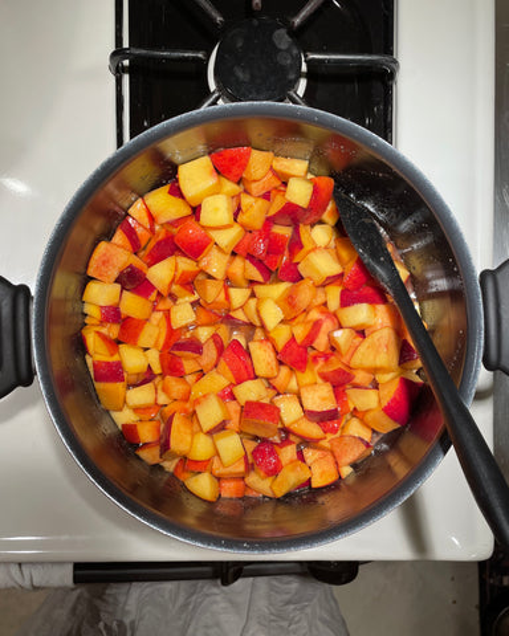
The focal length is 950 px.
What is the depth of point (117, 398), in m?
0.652
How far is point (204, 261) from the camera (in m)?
0.661
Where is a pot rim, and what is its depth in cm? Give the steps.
Location: (374, 150)
Edge pixels: (211, 547), (302, 106)
Span in pixels = √((302 - 211)² + (547 - 106)²) = 450 px
True span ≈ 27.4 cm
Depth = focal length × true span / span in pixels = 950 × 27.4 / 450 = 57.8 cm
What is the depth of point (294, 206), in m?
0.649
